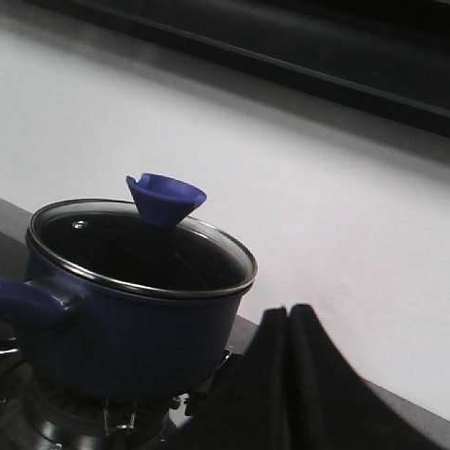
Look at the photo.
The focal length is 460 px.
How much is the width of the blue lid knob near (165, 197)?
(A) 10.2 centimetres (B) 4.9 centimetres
B
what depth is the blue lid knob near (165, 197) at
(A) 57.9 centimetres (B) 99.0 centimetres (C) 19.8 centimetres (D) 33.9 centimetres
D
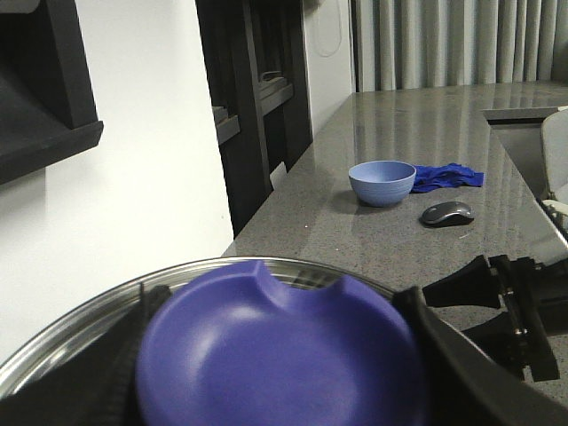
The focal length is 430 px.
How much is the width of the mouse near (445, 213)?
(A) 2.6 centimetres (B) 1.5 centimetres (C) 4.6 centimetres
C
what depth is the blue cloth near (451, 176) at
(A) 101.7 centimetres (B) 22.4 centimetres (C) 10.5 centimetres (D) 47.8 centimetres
A
